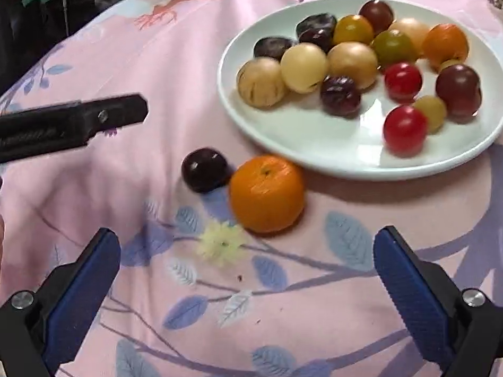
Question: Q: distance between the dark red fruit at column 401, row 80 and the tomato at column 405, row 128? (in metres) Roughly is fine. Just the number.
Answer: 0.06

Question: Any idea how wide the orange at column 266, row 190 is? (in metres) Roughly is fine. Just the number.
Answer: 0.04

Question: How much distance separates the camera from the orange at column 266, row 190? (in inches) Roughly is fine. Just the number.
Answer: 7

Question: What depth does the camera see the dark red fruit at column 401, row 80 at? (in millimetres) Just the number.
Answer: 234

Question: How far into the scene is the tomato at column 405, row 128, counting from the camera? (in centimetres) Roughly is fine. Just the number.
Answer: 20

